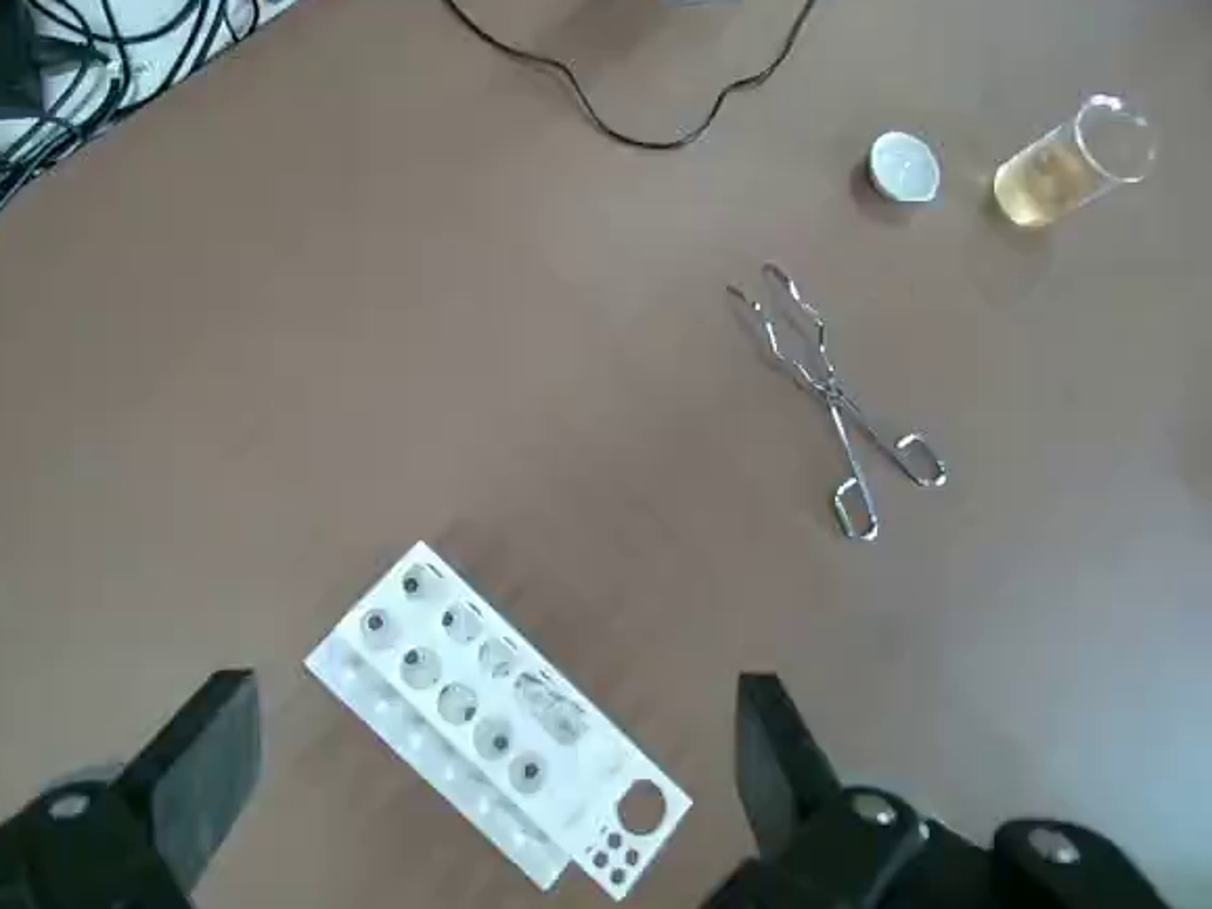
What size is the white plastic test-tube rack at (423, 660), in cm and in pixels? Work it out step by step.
Physical size ≈ 22.1 cm
Edges: (361, 601), (643, 870)
Apparent size = √((643 - 361)² + (870 - 601)²) = 390 px
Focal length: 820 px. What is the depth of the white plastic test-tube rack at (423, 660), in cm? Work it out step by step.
Distance from the camera = focal length × physical size / apparent size = 820 × 22.1 / 390 = 46.5 cm
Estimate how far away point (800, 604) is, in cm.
61.9
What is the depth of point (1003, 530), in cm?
67.3
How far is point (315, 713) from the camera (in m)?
0.526
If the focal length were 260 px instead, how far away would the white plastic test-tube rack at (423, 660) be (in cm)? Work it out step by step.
Distance from the camera = focal length × physical size / apparent size = 260 × 22.1 / 390 = 14.7 cm
